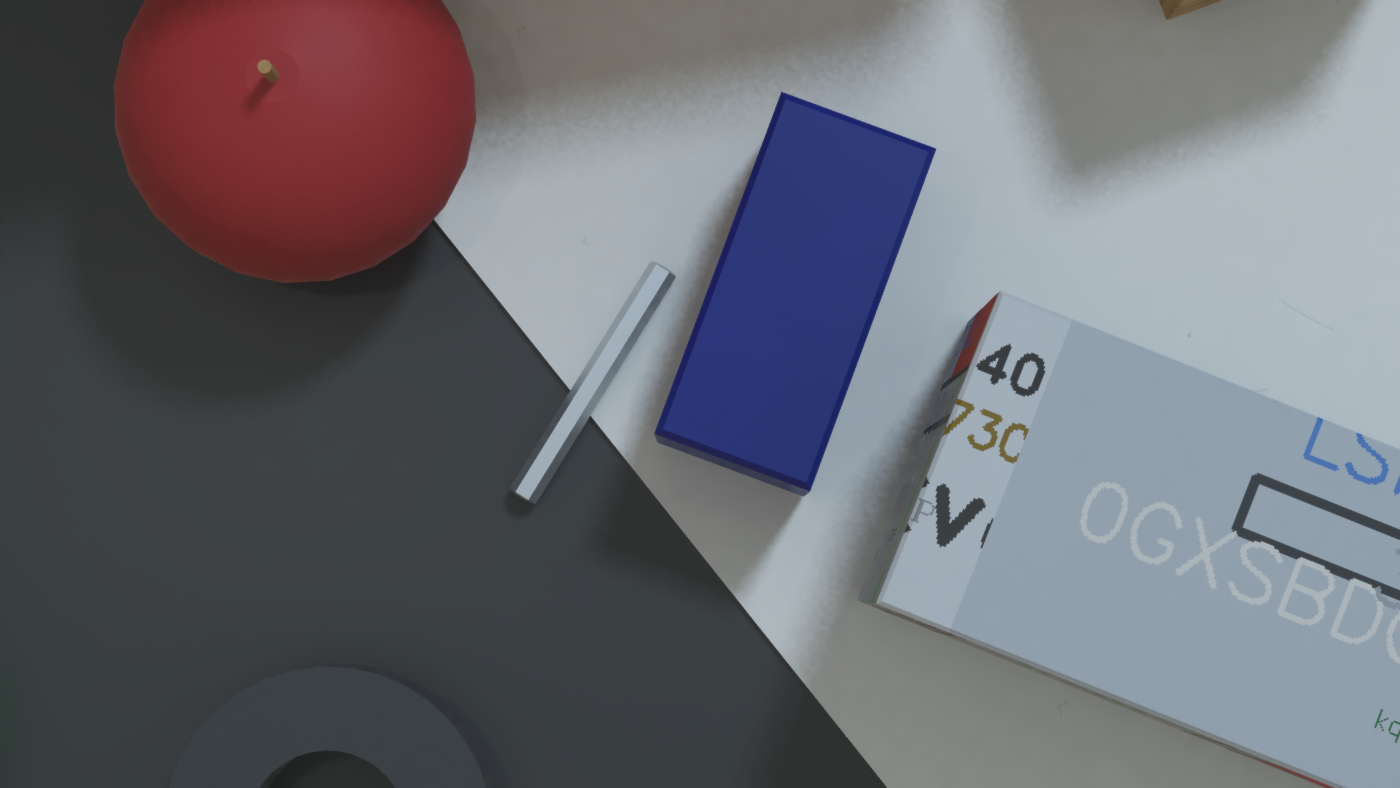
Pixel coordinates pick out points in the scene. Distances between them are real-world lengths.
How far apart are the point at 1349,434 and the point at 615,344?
0.497 feet

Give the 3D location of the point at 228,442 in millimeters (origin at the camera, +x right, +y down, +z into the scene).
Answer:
(-97, 10, 618)

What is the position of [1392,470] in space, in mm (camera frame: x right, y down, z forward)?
(125, 14, 546)

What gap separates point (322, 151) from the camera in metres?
0.558

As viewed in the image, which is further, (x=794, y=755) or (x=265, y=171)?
(x=794, y=755)

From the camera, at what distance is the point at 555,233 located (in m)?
0.619

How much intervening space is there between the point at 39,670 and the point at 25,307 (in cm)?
7.5

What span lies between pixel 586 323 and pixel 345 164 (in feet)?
0.253

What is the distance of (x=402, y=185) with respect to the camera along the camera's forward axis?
1.867ft

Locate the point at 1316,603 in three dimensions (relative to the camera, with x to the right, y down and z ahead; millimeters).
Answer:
(111, 38, 544)

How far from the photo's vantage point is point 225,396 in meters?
0.619

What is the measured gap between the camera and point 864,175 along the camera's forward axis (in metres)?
0.579

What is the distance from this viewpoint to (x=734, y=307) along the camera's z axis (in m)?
0.577

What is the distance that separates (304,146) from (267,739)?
121 millimetres

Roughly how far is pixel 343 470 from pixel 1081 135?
0.547ft

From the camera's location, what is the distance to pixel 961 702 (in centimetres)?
61.3

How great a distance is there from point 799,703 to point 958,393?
94 mm

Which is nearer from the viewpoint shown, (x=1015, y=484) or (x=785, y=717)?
(x=1015, y=484)

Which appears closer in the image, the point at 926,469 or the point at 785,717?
the point at 926,469

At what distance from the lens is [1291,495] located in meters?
0.546

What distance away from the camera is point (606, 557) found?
24.29 inches
